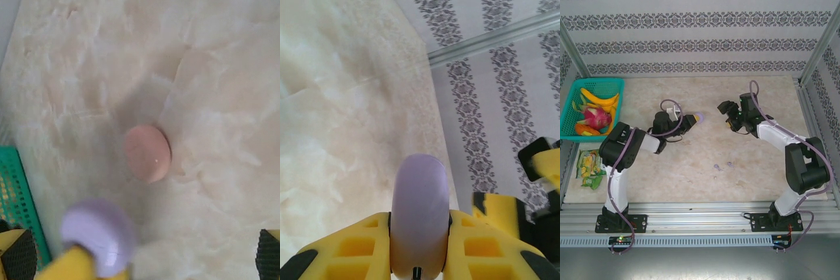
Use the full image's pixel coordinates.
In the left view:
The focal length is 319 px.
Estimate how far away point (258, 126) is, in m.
0.195
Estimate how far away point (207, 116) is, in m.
0.226
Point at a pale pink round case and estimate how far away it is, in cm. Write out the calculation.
Pixel: (147, 153)
Edges: (142, 125), (154, 181)
Apparent size = sqrt((154 - 142)^2 + (181 - 125)^2) = 57 px
Real size ≈ 4.7 cm
Distance = focal length * real size / apparent size = 319 * 4.7 / 57 = 26.3 cm
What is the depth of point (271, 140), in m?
0.190
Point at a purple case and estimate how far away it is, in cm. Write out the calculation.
Pixel: (99, 234)
Edges: (70, 209), (130, 262)
Apparent size = sqrt((130 - 70)^2 + (262 - 209)^2) = 80 px
Real size ≈ 4.6 cm
Distance = focal length * real size / apparent size = 319 * 4.6 / 80 = 18.3 cm
